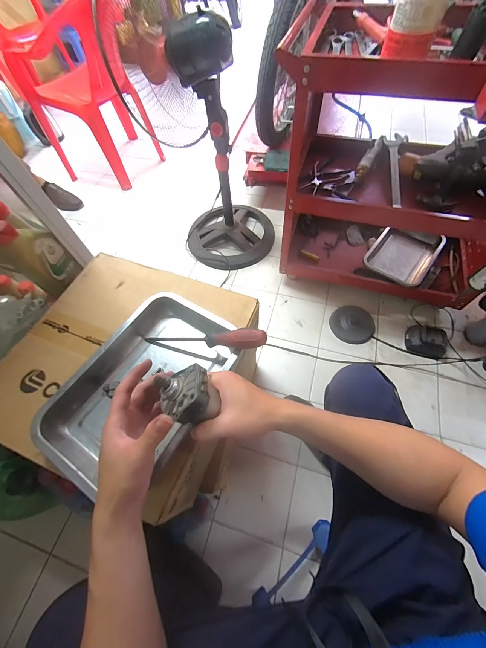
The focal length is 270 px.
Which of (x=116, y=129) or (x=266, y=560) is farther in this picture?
(x=116, y=129)

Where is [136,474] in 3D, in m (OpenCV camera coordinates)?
(-0.107, 0.152, 0.268)

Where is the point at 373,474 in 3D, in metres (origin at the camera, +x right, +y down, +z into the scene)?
(0.158, 0.182, 0.320)

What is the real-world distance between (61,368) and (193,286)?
0.290 metres

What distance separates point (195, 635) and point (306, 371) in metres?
0.690

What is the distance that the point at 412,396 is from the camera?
0.863 meters

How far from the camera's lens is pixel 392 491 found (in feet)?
1.056

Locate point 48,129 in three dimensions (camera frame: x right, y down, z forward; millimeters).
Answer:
(-908, -908, 1236)

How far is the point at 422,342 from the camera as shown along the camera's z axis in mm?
895

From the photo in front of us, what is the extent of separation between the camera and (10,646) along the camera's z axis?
23.81 inches

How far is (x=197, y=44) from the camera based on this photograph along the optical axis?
0.665m

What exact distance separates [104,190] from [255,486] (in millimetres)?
1597

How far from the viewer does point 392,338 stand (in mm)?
961

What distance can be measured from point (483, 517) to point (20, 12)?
3095 millimetres

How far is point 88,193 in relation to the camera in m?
1.429

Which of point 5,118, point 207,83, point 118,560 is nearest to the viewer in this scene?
point 118,560

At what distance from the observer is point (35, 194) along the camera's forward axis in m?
0.492

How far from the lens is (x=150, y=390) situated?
35.1 cm

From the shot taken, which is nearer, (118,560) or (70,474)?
(118,560)

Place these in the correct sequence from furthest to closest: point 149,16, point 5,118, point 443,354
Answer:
point 149,16 > point 5,118 > point 443,354

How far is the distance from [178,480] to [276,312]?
0.739 metres

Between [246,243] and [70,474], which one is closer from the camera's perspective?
[70,474]

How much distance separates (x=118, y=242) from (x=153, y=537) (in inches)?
45.60
